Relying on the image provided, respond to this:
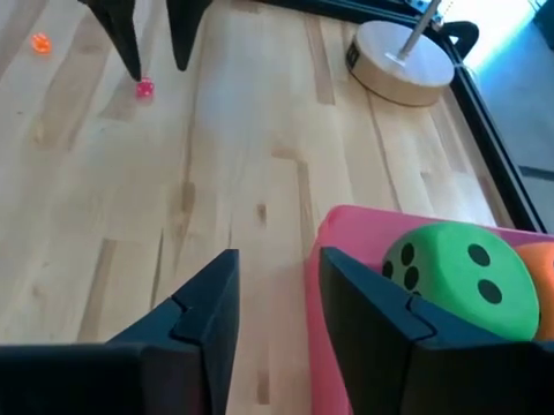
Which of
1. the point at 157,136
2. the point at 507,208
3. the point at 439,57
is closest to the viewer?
the point at 157,136

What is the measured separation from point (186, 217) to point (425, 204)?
0.244 metres

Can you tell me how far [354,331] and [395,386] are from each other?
16 mm

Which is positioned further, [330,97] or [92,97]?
[330,97]

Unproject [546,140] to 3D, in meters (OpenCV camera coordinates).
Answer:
(1.506, -0.379, 2.205)

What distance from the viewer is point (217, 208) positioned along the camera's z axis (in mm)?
327

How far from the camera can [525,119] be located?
2.279 m

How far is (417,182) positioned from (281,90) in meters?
0.185

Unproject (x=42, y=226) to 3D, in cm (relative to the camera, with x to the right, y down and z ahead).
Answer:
(-17.9, 1.5, 27.4)

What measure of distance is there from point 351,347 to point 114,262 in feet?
0.775

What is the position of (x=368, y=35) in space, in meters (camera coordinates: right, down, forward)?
(0.121, -0.229, 0.505)

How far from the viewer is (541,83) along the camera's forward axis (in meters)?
2.595

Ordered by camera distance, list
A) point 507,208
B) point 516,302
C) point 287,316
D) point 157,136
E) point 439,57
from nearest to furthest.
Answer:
point 516,302, point 287,316, point 157,136, point 507,208, point 439,57

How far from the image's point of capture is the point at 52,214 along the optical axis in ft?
0.924

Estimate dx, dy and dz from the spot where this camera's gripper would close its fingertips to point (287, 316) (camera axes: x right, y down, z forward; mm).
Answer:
(5, 65, 180)

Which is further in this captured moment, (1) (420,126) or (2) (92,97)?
(1) (420,126)

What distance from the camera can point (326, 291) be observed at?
99 mm

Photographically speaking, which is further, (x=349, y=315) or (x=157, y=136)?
(x=157, y=136)

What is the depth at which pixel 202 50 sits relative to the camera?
44.8 cm

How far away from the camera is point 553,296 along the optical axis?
0.265m

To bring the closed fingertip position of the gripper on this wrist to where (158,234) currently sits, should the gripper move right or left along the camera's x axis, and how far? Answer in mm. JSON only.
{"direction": "left", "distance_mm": 98}

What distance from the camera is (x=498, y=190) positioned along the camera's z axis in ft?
1.456

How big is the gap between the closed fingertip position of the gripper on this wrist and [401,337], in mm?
51

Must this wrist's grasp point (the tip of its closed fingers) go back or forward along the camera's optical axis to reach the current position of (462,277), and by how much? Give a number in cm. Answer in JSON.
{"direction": "forward", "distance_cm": 14.1}

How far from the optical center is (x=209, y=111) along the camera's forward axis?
39.2 cm

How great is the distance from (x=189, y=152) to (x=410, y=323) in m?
0.315

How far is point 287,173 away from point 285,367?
0.180 meters
